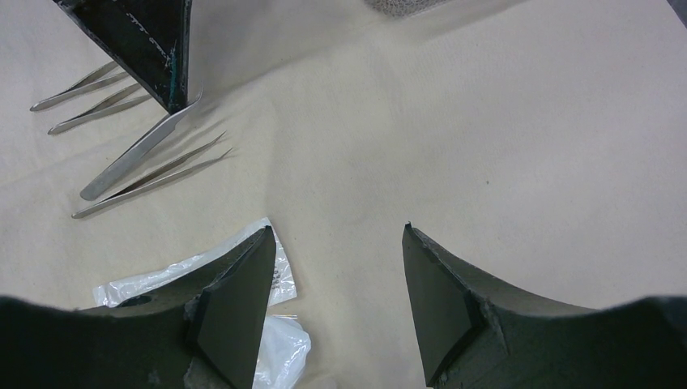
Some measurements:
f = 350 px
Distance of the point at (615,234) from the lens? 26.6cm
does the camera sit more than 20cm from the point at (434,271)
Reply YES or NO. NO
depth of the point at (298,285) 24.3cm
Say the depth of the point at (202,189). 25.2cm
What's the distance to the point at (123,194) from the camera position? 24.5cm
